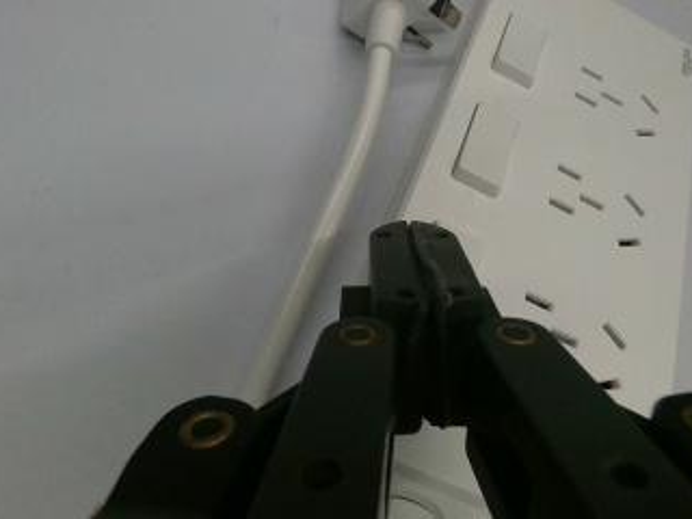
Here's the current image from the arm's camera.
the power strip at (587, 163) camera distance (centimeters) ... 14
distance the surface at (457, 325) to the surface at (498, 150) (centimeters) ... 7
